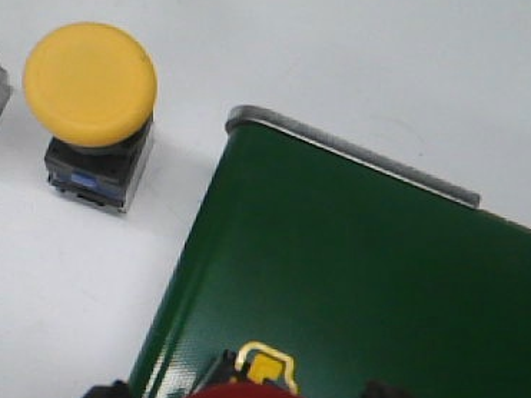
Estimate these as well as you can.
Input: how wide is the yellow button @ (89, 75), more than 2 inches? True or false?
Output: False.
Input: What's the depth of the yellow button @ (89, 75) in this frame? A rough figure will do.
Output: 8 inches.
